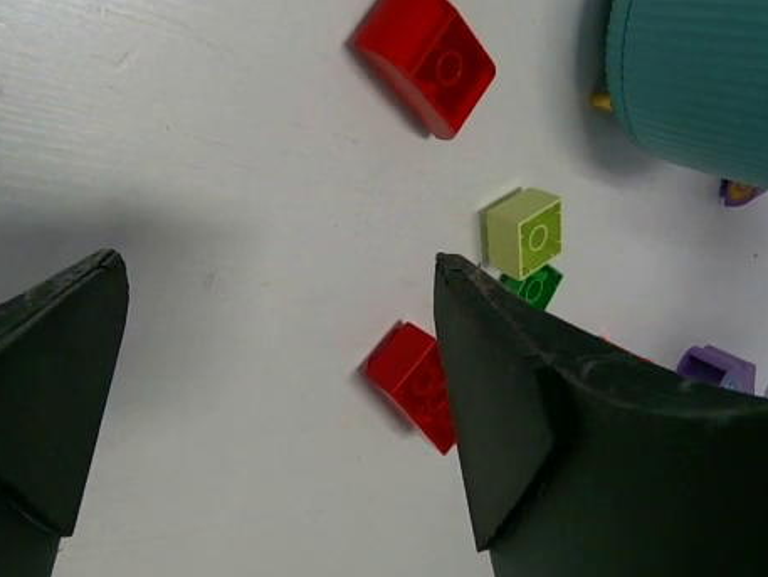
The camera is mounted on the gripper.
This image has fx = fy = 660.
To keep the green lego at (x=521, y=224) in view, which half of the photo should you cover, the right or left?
left
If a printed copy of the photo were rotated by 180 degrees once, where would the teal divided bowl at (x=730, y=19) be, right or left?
left
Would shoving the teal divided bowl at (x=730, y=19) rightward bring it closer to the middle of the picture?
no
